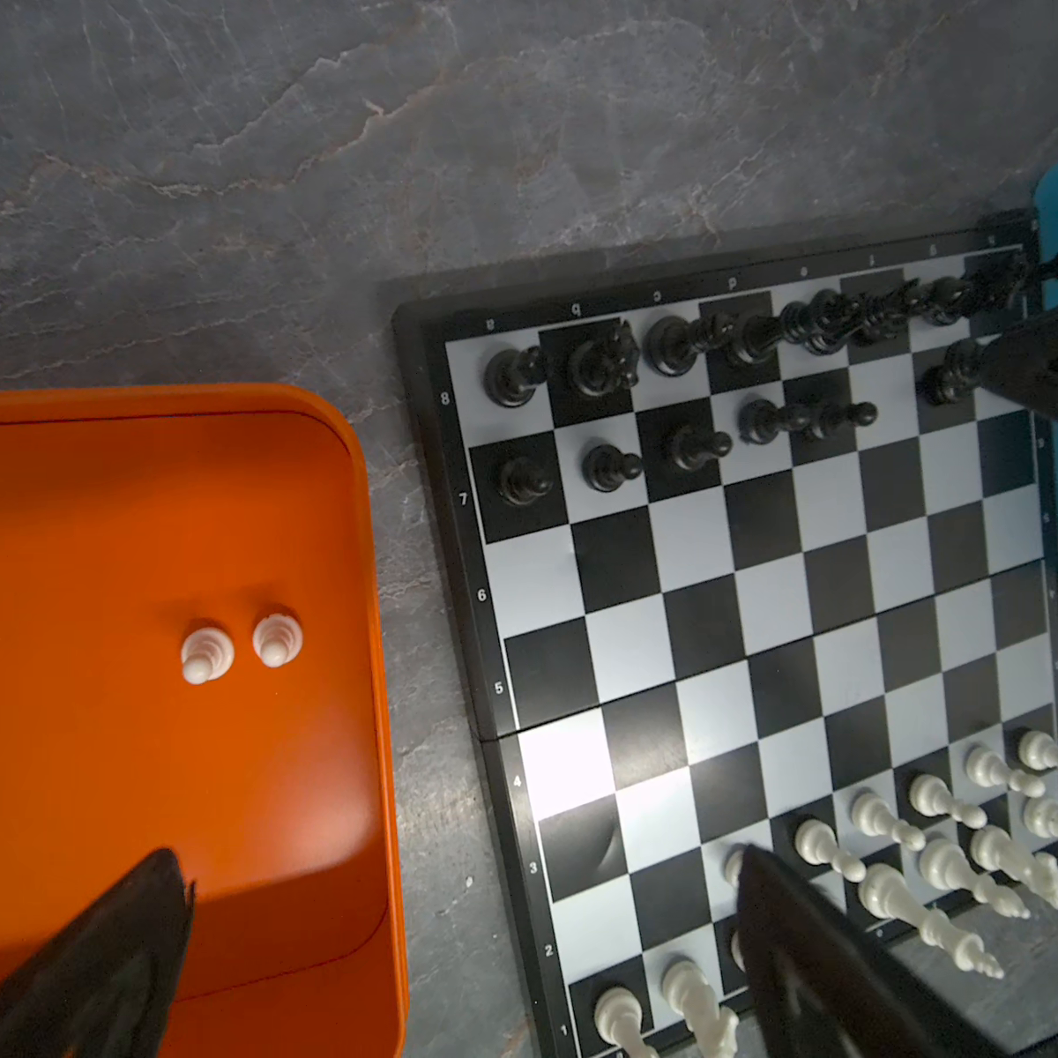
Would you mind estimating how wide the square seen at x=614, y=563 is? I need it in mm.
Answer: That'd be about 32 millimetres.
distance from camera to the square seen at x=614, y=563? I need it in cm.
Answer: Roughly 21.4 centimetres from the viewpoint.
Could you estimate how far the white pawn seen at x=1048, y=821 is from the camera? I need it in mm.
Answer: I'd say 264 millimetres.
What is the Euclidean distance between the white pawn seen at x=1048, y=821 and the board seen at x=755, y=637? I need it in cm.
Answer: They're about 17.4 centimetres apart.
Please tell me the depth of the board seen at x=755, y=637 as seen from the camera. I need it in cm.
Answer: I'd estimate 23.0 centimetres.
